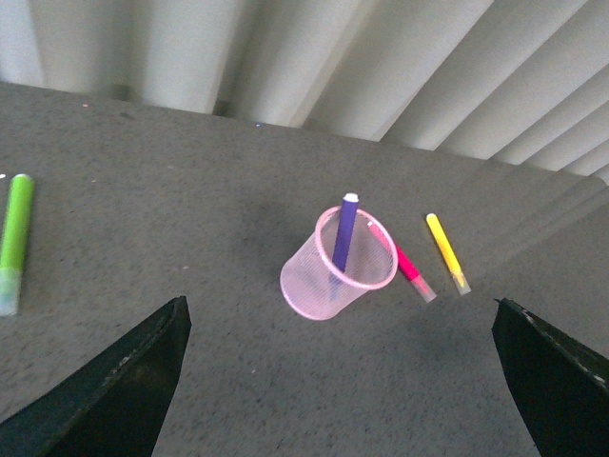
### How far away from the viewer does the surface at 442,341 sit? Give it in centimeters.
It's about 46 cm away.

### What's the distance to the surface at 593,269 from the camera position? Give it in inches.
About 29 in from the camera.

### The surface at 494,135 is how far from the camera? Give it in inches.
The surface at 494,135 sits about 30 in away.

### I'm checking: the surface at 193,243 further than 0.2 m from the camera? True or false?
true

